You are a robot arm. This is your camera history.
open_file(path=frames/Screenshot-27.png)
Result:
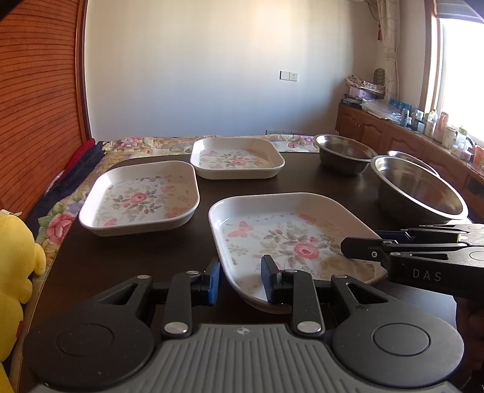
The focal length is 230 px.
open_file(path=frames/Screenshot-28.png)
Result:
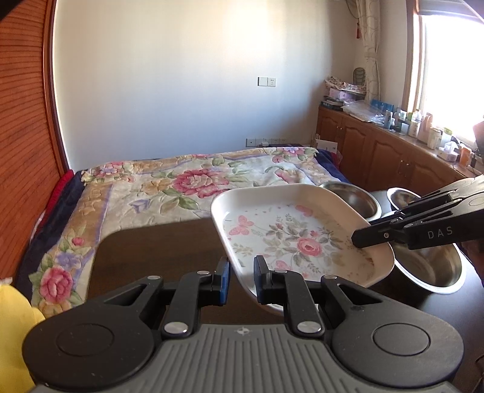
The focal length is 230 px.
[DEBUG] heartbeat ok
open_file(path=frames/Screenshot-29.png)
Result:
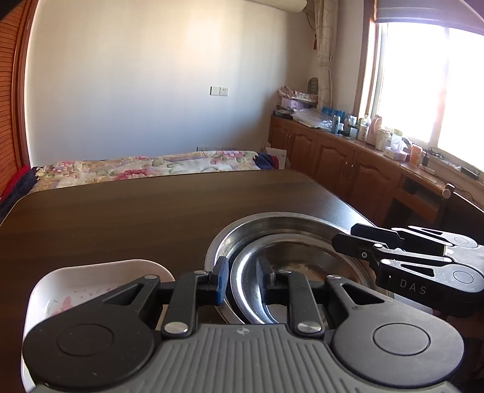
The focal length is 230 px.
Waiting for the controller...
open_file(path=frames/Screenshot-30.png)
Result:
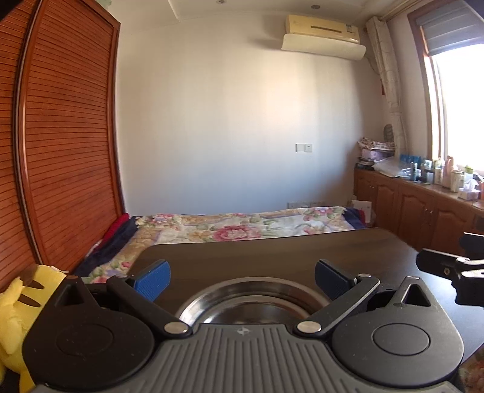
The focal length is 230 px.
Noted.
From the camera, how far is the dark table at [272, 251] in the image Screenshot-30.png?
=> 51.1 cm
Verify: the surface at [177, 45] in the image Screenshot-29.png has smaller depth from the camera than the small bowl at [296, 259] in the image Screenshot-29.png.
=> no
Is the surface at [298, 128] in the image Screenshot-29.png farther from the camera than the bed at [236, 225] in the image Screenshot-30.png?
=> yes
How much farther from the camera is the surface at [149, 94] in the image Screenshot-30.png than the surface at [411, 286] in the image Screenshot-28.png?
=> 167.9 cm
